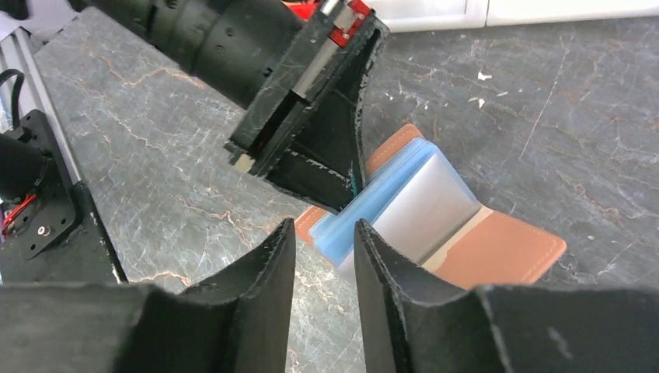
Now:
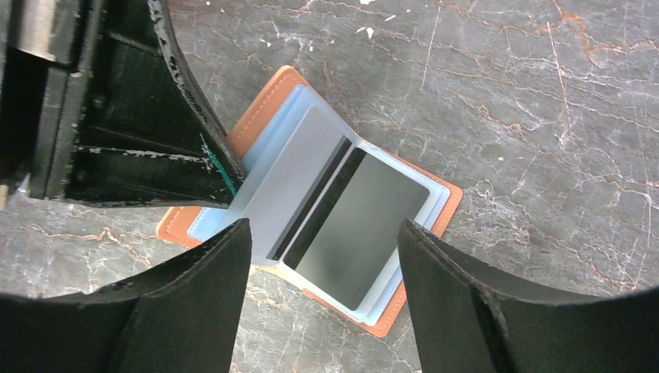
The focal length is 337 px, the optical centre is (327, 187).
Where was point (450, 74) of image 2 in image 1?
[551, 150]
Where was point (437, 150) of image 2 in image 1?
[525, 215]
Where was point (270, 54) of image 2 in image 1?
[391, 106]
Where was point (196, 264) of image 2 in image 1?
on the gripper
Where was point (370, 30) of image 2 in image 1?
[481, 101]
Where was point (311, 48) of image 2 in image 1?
[426, 107]
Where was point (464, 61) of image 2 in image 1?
[567, 141]
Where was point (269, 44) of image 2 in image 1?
[391, 98]
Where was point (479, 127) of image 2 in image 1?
[573, 203]
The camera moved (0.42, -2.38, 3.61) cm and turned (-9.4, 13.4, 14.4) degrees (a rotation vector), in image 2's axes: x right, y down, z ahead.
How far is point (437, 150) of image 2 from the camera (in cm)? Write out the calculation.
Same point in image 1: (525, 215)
Lens distortion: small
Corrected for the turn = (525, 215) rotated by (9.4, -13.4, -14.4) degrees = (426, 123)
Shift in y = 123 - 150 = -27 px
Pixels from centre = 123 - 187 = -64 px
Depth = (focal length * move down - pixels from centre * move ahead) / shift = (337 * (-2.38) - (-64) * 3.61) / (-27) = (-802.06 - (-231.04)) / (-27) = -571.02 / (-27) = 21.1 cm
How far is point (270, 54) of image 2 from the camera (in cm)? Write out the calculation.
Same point in image 1: (391, 106)
Lens distortion: small
Corrected for the turn = (391, 106) rotated by (9.4, -13.4, -14.4) degrees = (283, 42)
Shift in x = 283 - 270 = 13 px
Pixels from centre = 283 - 327 = -44 px
Depth = (focal length * move right - pixels from centre * move ahead) / shift = (337 * 0.42 - (-44) * 3.61) / 13 = (141.54 - (-158.84)) / 13 = 300.38 / 13 = 23.1 cm
